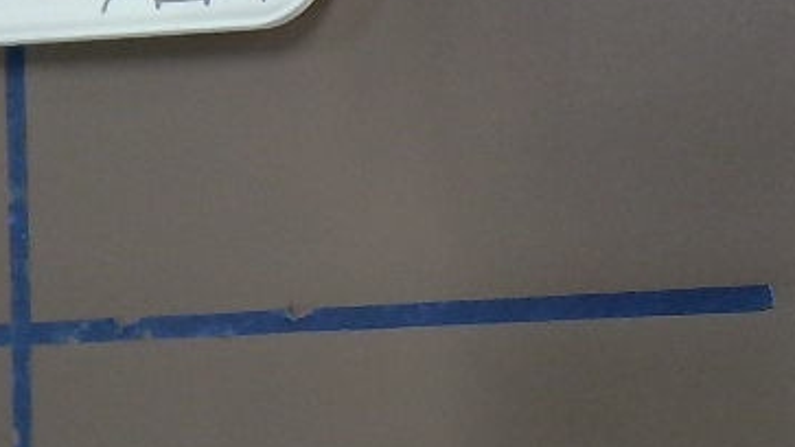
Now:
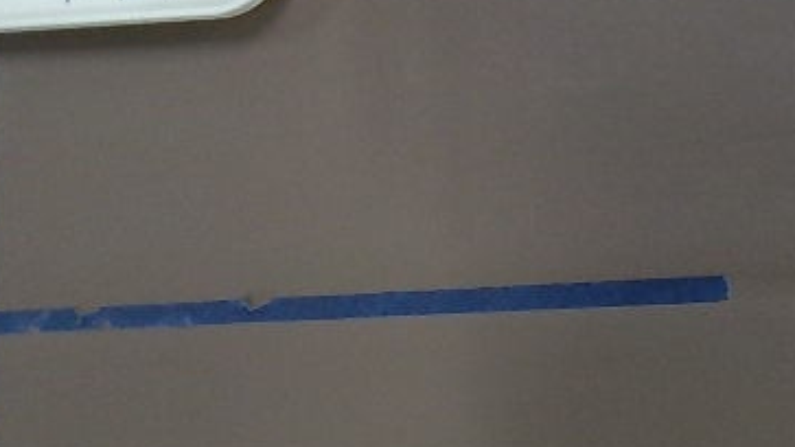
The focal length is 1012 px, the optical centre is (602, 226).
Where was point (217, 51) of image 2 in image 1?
[256, 62]
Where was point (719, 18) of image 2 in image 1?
[762, 29]
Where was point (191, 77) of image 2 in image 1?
[230, 88]
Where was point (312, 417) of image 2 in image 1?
[355, 427]
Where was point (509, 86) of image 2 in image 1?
[550, 97]
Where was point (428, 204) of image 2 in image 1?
[470, 215]
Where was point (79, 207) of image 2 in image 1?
[118, 217]
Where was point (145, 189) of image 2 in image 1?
[185, 200]
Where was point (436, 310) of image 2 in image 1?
[480, 320]
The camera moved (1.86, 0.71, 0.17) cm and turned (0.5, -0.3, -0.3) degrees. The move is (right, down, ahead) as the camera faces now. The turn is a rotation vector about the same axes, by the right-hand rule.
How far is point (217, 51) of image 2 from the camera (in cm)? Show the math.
In image 1: (256, 62)
Lens distortion: small
Without the rotation = (256, 62) rotated by (-0.5, 0.3, 0.3) degrees = (263, 70)
Disparity in x = 263 − 217 = 46 px
Pixels from centre = 263 − 602 = -339 px
Depth = (focal length × move right − pixels from centre × move ahead) / disparity = (1012 × 1.86 − (-339) × 0.17) / 46 = (1882.32 − (-57.63)) / 46 = 1939.95 / 46 = 42.2 cm
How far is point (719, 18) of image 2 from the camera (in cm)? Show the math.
In image 1: (762, 29)
Lens distortion: small
Without the rotation = (762, 29) rotated by (-0.5, 0.3, 0.3) degrees = (768, 39)
Disparity in x = 768 − 719 = 49 px
Pixels from centre = 768 − 602 = 166 px
Depth = (focal length × move right − pixels from centre × move ahead) / disparity = (1012 × 1.86 − 166 × 0.17) / 49 = (1882.32 − 28.22) / 49 = 1854.1 / 49 = 37.8 cm
